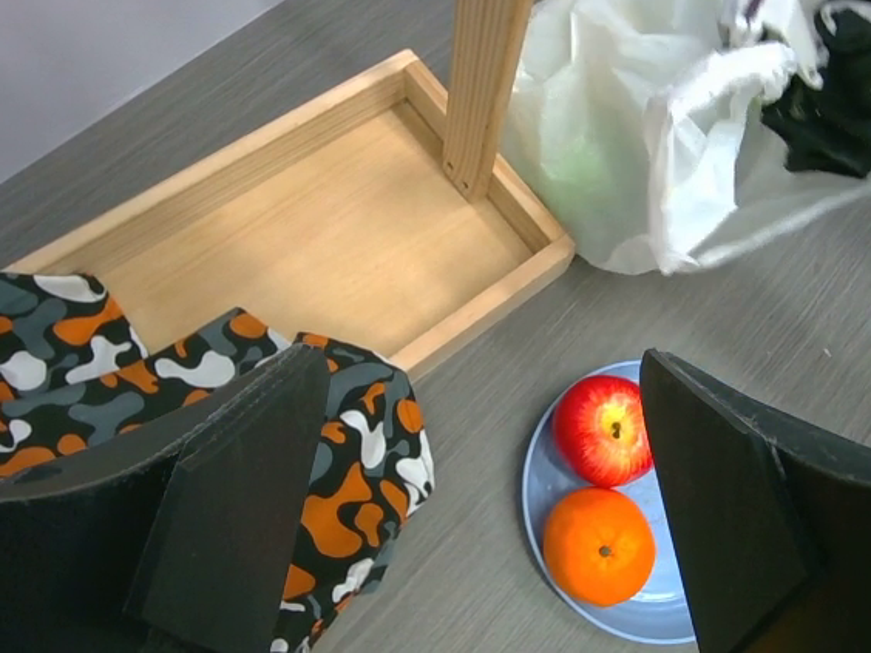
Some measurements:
What would you say the width of the orange fruit is? (in cm) Digits only.

7.3

The light-blue plate @ (654, 618) is how far from the bag @ (677, 119)? (in cm) Digits only.

34.4

what is distance of the orange fruit to the camera
(in cm) Digits only.

38.8

Order the light-blue plate and the bag by distance to the camera: which is closest?

bag

